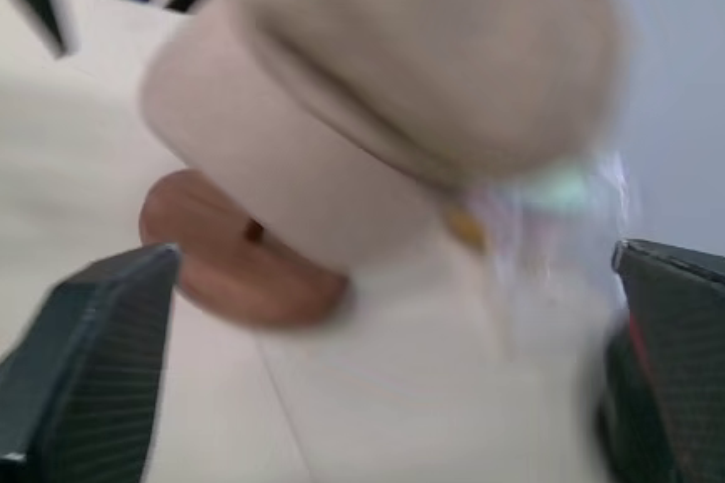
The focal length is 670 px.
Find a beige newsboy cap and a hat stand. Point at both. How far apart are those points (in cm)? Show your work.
Beige newsboy cap: at (406, 40), depth ≈ 26.1 cm
Hat stand: at (239, 274), depth ≈ 40.2 cm
Gap in the image plane ≈ 12.9 cm
Depth gap = 40.2 - 26.1 = 14.1 cm
Total distance = √(gap in the image plane² + depth gap²) = √(12.9² + 14.1²) = 19.1 cm
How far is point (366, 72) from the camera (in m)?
0.27
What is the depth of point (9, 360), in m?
0.07
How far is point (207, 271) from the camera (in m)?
0.39
